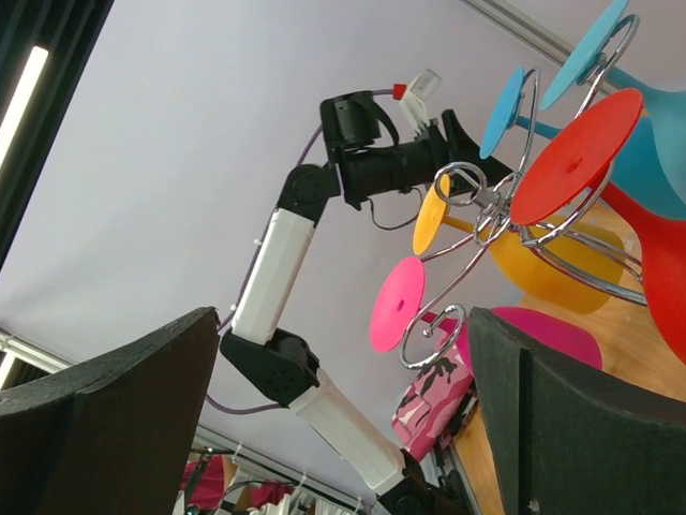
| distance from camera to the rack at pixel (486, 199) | 0.301 m |
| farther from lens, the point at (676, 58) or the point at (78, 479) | the point at (676, 58) |
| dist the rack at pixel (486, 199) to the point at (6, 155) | 2.904 m |
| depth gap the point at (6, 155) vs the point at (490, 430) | 2.351 m |
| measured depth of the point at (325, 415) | 0.637 m |
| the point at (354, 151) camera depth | 0.567 m |
